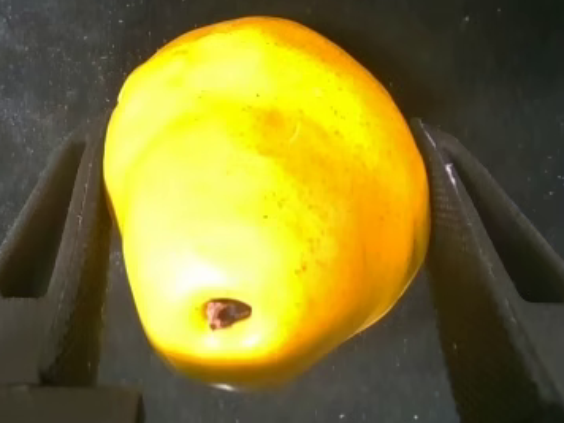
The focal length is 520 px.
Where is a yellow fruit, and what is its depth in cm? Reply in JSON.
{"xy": [266, 179], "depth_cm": 7.9}
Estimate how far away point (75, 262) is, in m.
0.088
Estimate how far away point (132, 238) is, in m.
0.088
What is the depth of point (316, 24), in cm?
11.5
